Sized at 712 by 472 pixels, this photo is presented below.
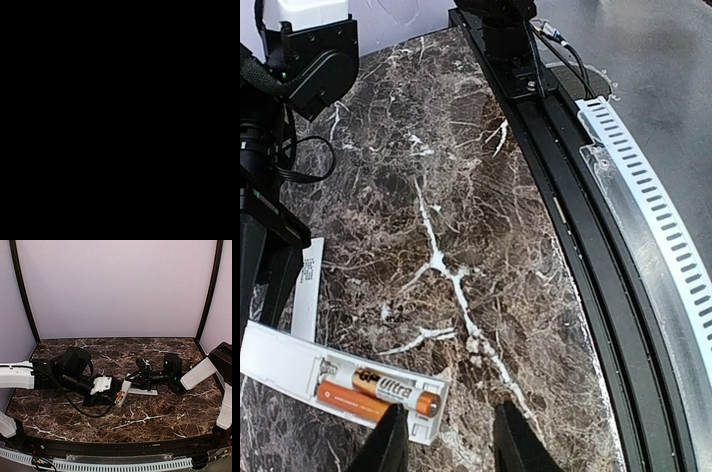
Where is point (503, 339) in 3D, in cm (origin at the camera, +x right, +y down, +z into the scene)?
(2.4, 8.4, 26.8)

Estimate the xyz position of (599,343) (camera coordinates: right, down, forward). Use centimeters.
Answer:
(10.2, 8.7, 25.5)

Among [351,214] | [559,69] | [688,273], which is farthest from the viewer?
[559,69]

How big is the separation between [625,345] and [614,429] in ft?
0.226

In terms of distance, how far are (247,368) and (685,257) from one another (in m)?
0.344

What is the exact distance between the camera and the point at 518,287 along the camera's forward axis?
28.7 cm

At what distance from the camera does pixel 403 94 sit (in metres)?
0.428

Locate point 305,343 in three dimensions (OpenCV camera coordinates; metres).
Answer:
(-0.080, 0.052, 0.141)

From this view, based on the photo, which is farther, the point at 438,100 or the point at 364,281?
the point at 438,100

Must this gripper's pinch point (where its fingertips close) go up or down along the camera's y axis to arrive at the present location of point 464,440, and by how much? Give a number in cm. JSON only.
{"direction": "down", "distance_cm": 10.7}

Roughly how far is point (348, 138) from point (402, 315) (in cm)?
24.9

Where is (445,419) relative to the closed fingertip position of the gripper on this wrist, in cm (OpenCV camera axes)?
(-1.5, 9.2, 15.1)

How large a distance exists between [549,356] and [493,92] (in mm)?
316

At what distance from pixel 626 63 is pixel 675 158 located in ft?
0.572

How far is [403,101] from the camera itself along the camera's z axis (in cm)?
42.2

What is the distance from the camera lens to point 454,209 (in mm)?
331

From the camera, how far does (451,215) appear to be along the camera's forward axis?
328 millimetres

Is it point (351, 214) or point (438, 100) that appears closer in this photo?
point (351, 214)

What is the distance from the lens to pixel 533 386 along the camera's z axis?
0.247 metres

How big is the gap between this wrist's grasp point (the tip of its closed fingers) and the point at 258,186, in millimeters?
162

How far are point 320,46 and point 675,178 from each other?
34.7 centimetres

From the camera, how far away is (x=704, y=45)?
41.0 cm

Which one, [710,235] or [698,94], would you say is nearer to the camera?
[710,235]

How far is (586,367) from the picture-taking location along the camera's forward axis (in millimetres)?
248

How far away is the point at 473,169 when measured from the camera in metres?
0.350

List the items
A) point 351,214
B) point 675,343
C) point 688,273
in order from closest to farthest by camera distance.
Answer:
point 675,343 < point 688,273 < point 351,214

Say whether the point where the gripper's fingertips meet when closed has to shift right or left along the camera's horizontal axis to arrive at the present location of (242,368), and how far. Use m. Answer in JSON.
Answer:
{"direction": "left", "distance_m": 0.113}
